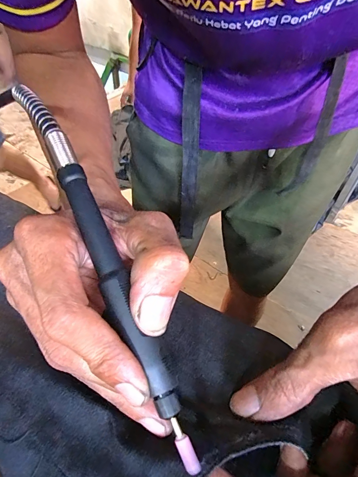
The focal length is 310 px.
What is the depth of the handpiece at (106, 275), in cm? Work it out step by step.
Endpoints: (27, 87), (197, 473)
Physical size: about 20.8 cm
Apparent size = sqrt((197 - 27)^2 + (473 - 87)^2) = 422 px
Depth = focal length * physical size / apparent size = 310 * 20.8 / 422 = 15.3 cm
